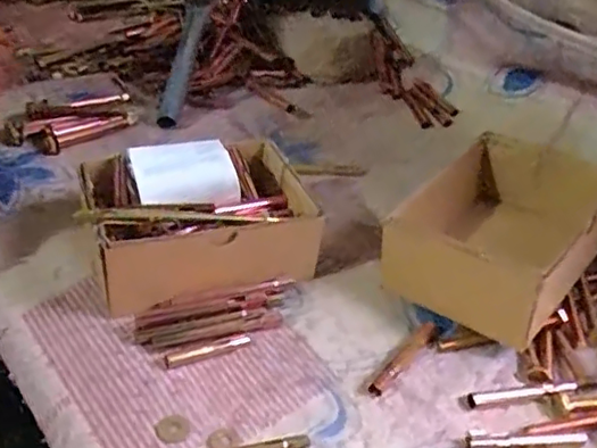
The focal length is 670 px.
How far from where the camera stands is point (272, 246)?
0.546m

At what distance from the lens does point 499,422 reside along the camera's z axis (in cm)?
49.4

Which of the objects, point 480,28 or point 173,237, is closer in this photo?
point 173,237

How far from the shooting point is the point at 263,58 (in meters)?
0.868

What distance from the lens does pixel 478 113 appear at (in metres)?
0.860

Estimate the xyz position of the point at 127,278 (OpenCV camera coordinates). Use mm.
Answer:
(-132, 42, 514)

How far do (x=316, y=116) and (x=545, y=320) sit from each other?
1.316 ft

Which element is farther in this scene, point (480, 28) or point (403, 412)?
point (480, 28)

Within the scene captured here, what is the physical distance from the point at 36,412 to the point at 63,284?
12.1 cm

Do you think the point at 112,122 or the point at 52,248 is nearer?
the point at 52,248

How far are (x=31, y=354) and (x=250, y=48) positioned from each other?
50.7cm

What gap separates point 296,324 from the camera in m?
0.542

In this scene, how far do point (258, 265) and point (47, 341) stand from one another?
177mm

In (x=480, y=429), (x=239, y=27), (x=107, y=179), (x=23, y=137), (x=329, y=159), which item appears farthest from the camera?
(x=239, y=27)

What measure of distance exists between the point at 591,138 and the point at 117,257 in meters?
0.553

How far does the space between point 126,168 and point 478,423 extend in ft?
1.144

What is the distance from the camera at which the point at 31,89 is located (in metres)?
0.762

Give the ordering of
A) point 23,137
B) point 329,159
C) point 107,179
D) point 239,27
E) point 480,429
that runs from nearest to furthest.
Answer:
point 480,429 → point 107,179 → point 23,137 → point 329,159 → point 239,27

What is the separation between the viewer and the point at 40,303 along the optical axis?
55.0 centimetres

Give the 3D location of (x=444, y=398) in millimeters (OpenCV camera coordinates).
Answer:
(108, 130, 509)

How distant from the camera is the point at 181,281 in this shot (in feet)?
1.755

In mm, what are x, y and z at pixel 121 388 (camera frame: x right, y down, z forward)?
(-128, 119, 482)

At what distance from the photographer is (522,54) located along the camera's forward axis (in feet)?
2.524
